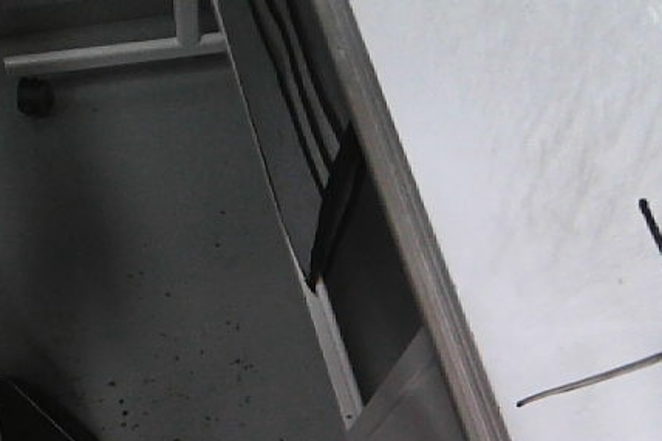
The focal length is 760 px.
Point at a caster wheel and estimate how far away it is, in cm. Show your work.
Location: (36, 95)
Endpoints: (35, 78), (35, 116)
Size in pixels = 116 − 78 = 38 px
True size ≈ 6.1 cm
Depth = focal length × true size ÷ size in pixels = 760 × 6.1 ÷ 38 = 122.0 cm
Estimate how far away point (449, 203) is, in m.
0.343
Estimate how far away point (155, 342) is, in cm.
115.1
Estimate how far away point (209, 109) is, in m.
1.294
